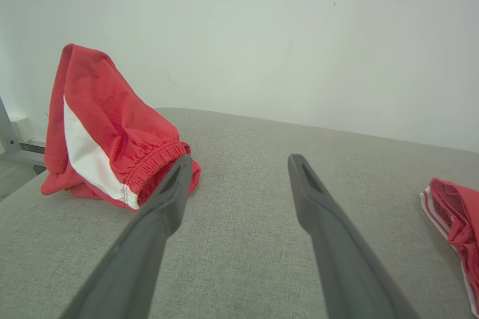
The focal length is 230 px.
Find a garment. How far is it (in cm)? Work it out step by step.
Position in the image: (116, 146)
Edge pixels: (49, 117), (179, 140)
Apparent size = sqrt((179 - 49)^2 + (140 - 117)^2) = 132 px
Actual size: about 14.1 cm
Distance from the camera = focal length * actual size / apparent size = 230 * 14.1 / 132 = 24.6 cm
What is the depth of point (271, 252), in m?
0.221
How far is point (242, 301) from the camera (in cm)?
18.8
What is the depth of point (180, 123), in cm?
45.5
